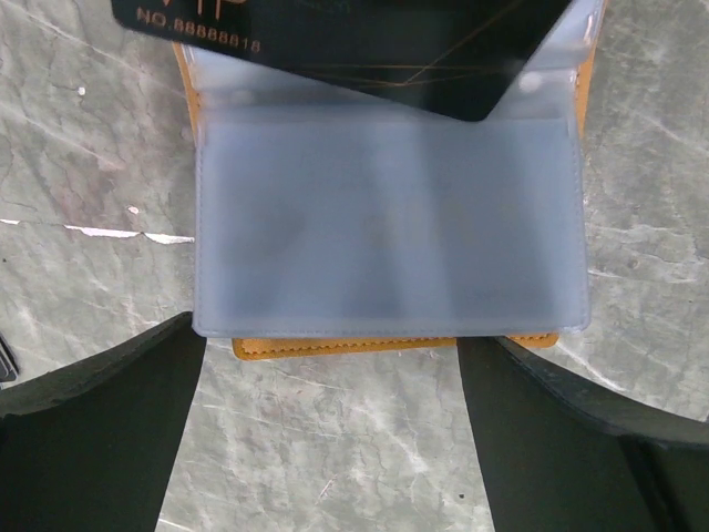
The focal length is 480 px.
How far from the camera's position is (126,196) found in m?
0.148

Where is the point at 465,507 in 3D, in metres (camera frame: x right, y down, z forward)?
(0.044, 0.096, 0.189)

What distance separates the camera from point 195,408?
18.1cm

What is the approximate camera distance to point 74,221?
15.3cm

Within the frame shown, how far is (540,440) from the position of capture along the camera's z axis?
0.085 meters

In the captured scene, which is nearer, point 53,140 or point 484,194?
point 484,194

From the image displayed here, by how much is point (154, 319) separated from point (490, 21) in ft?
0.451

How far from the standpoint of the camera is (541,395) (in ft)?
0.282

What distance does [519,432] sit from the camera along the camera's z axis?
96 mm

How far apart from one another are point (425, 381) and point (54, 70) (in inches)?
5.87

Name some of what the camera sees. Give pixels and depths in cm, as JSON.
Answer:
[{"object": "card holder", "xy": [390, 234], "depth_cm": 11.9}, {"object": "black card", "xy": [356, 43], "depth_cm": 10.5}]

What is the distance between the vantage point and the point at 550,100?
0.116 meters

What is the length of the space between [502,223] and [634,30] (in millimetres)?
57

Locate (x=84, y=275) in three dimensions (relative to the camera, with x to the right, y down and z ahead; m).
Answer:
(-0.092, 0.003, 0.161)

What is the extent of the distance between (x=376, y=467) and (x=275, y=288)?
10.2 cm

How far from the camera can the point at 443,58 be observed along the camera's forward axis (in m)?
0.106

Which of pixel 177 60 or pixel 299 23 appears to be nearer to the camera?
pixel 299 23
